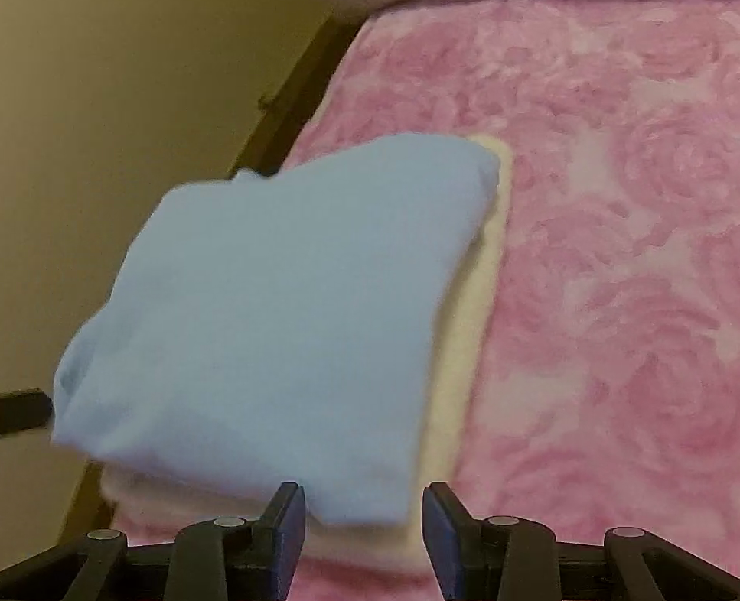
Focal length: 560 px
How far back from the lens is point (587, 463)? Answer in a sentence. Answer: The camera is separated from point (587, 463) by 10.8 in.
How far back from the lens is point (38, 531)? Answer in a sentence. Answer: The camera is separated from point (38, 531) by 38.9 in.
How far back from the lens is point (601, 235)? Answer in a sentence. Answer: The camera is separated from point (601, 235) by 14.1 in.
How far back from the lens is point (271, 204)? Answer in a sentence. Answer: The camera is separated from point (271, 204) by 14.8 in.
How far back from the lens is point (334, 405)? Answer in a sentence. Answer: The camera is separated from point (334, 405) by 10.2 in.
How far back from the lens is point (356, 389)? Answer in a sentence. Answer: The camera is separated from point (356, 389) by 10.3 in.
